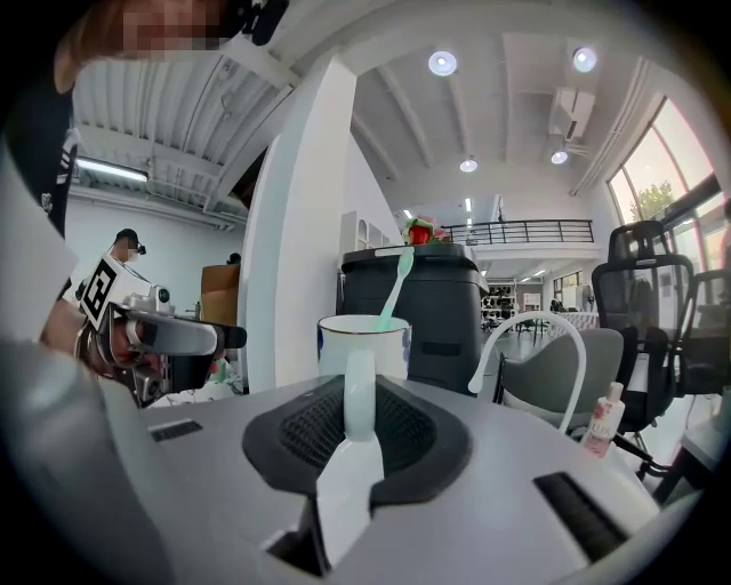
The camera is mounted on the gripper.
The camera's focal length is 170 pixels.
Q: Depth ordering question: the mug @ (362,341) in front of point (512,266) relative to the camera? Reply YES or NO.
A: YES
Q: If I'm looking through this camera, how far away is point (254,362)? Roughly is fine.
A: 49cm
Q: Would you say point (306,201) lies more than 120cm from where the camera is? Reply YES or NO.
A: NO
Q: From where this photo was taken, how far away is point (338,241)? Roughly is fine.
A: 64cm
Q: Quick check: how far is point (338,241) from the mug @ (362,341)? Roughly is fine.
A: 58cm
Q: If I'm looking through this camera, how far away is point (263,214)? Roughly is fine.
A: 52cm
